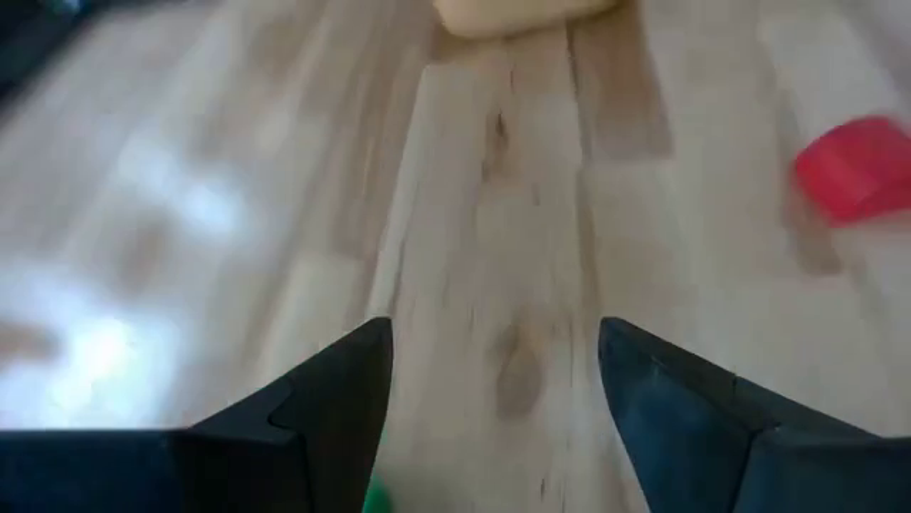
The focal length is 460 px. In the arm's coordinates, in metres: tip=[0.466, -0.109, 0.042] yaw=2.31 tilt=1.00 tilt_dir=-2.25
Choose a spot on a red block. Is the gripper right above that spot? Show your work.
Red block: pixel (851, 168)
Going straight down, the gripper lands at: (527, 408)
Error right in the image ≈ 0.119 m
Error up in the image ≈ 0.069 m
Image right, in the arm's axes = (cos(yaw), sin(yaw)) = (cos(2.31), sin(2.31)) = (-0.674, 0.739)
Image up, in the arm's axes = (-sin(yaw), cos(yaw)) = (-0.739, -0.674)
Move = error right · image right + error up · image up = 0.119 · (-0.674, 0.739) + 0.069 · (-0.739, -0.674) = (-0.131, 0.041) m
New position = tip + move = (0.466, -0.109) + (-0.131, 0.041) = (0.335, -0.068) m
Length of the move = √((-0.131)² + 0.041²) = 0.137 m
Lined up (within 0.02 m)? 0.137 ≥ 0.02, so no
